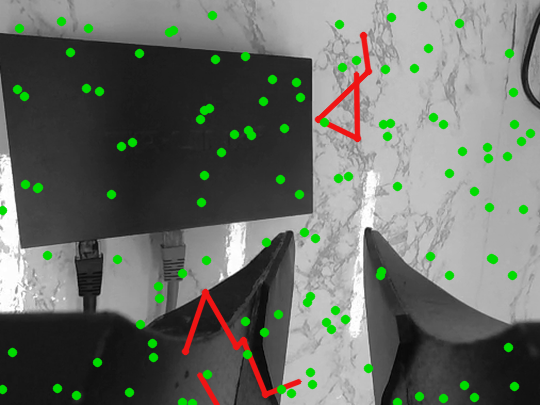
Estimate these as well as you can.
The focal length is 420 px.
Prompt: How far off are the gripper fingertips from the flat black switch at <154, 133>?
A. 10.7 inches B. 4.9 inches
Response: B.

